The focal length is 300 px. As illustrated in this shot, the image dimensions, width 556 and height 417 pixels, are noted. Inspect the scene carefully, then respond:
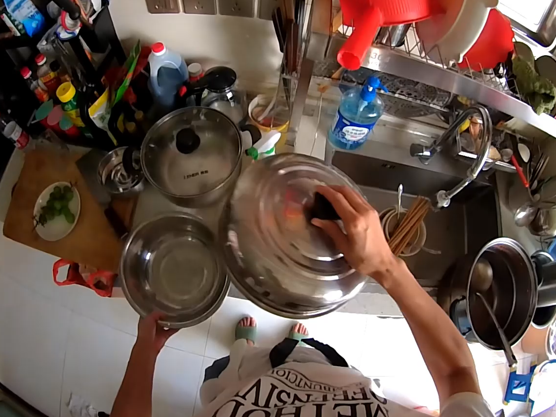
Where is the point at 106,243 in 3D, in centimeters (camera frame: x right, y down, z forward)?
(-45.4, 10.3, 70.0)

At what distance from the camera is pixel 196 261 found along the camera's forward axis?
74.8cm

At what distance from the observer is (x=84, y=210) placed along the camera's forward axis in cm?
70.8

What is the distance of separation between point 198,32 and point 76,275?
0.788m

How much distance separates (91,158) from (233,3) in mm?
618

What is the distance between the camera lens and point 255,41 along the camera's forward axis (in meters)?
0.686

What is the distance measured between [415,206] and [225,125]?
0.608m

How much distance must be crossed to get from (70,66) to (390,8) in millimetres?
720

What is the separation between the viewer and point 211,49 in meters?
0.720

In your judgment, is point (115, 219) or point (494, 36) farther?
point (115, 219)

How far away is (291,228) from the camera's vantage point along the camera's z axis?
45.5cm

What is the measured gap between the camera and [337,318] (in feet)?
4.809

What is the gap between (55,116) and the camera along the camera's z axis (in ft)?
2.490

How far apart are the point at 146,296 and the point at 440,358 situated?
23.52 inches

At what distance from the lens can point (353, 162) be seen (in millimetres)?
1076

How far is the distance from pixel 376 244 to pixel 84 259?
0.725 metres

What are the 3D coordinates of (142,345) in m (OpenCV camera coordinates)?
(-0.274, 0.290, 0.529)

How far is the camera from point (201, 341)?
1361 millimetres

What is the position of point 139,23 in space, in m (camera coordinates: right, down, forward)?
(-0.377, -0.497, 0.635)
